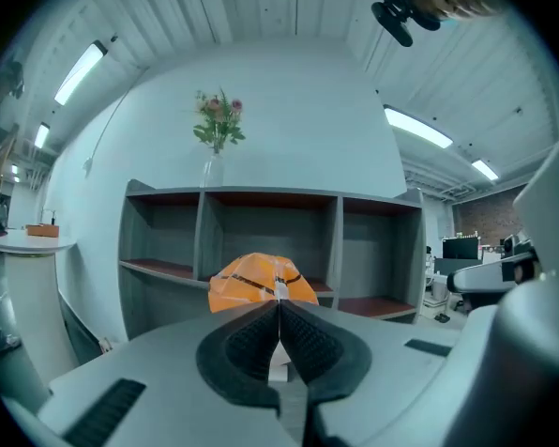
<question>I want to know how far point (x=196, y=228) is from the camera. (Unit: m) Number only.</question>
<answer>0.30</answer>
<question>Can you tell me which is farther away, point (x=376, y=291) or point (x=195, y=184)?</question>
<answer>point (x=195, y=184)</answer>
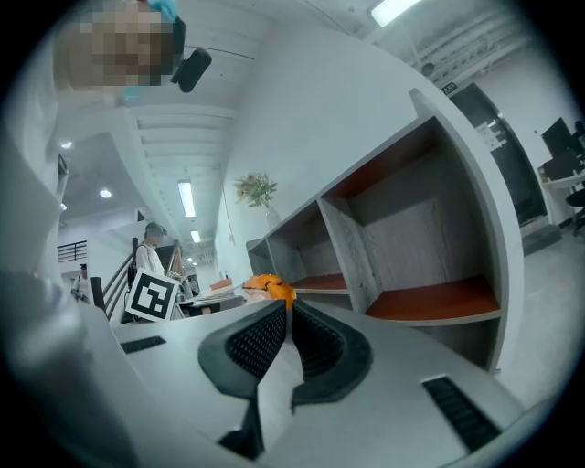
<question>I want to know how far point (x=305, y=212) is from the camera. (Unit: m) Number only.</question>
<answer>0.39</answer>
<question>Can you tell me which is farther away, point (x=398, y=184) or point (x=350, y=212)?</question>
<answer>point (x=350, y=212)</answer>
